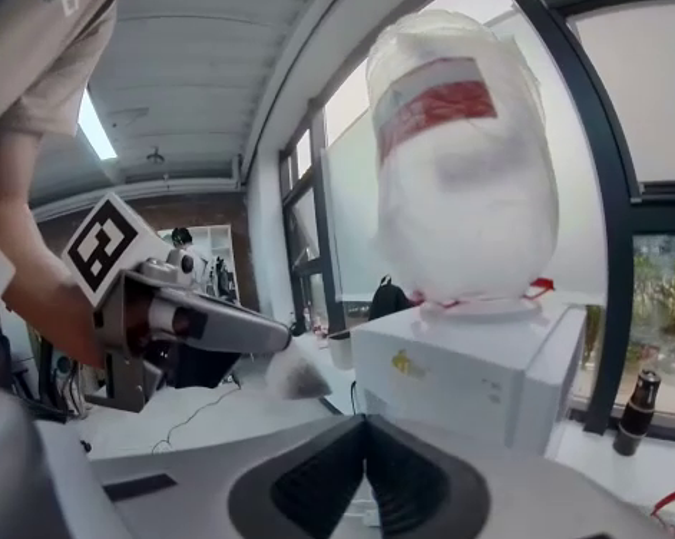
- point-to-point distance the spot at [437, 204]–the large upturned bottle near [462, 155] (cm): 6
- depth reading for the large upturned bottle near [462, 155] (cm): 20
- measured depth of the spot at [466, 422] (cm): 15
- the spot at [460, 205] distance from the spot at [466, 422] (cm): 22
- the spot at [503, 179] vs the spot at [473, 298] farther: spot at [473, 298]
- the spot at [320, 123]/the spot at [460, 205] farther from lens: spot at [320, 123]
